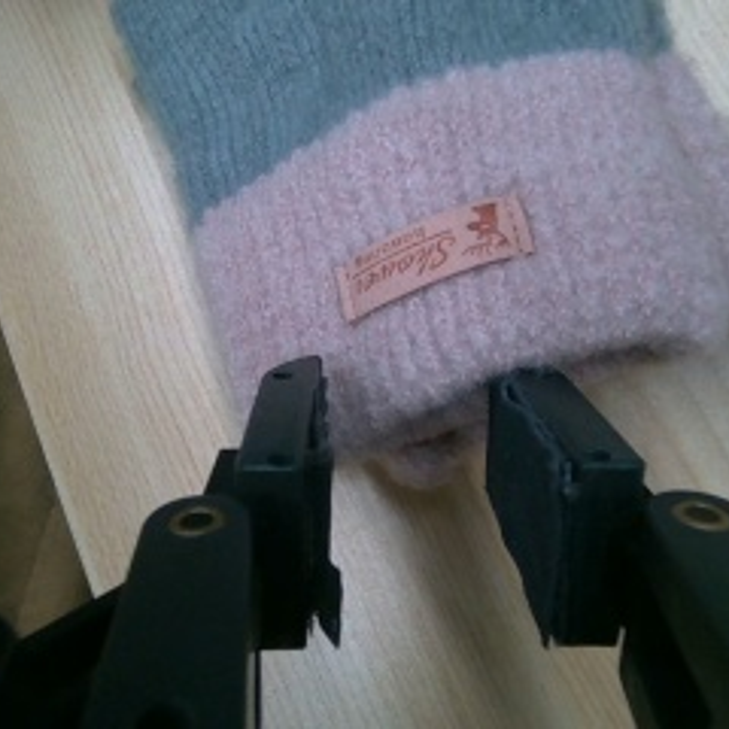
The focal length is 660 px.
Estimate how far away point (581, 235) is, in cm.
10.9
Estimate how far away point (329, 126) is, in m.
0.130
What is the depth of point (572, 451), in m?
0.072
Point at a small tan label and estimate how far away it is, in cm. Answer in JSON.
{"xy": [432, 259], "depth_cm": 11.4}
